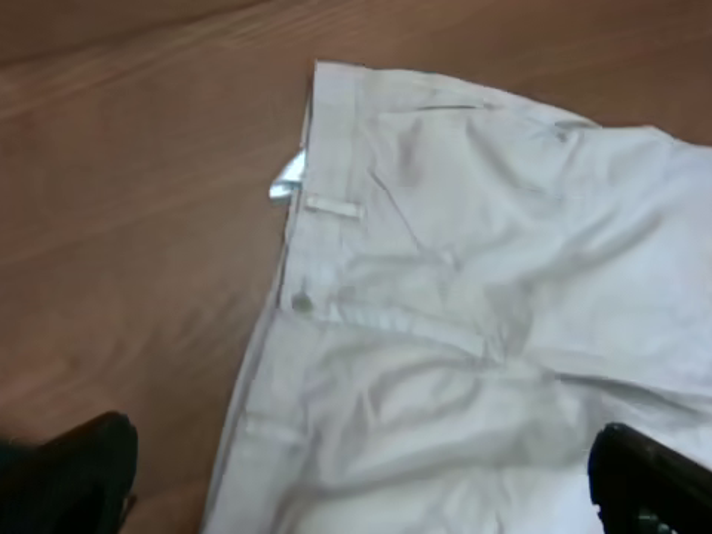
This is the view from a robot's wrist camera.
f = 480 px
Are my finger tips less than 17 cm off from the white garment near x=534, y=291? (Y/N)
N
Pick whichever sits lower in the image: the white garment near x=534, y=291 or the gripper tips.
the gripper tips
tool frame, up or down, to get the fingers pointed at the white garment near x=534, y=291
down
